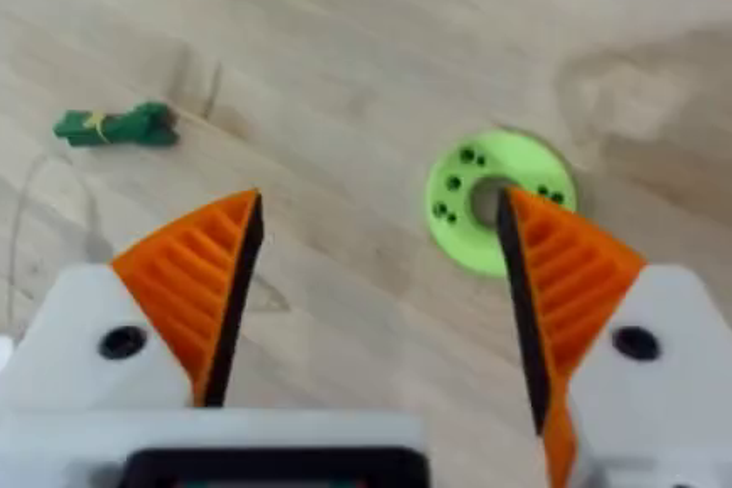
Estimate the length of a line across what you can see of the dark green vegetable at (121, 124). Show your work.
True size ≈ 9.8 cm
Endpoints: (54, 124), (174, 124)
Apparent size = 174 - 54 = 120 px
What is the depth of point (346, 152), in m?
0.421
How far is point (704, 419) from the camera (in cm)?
9.3
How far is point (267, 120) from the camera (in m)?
0.441
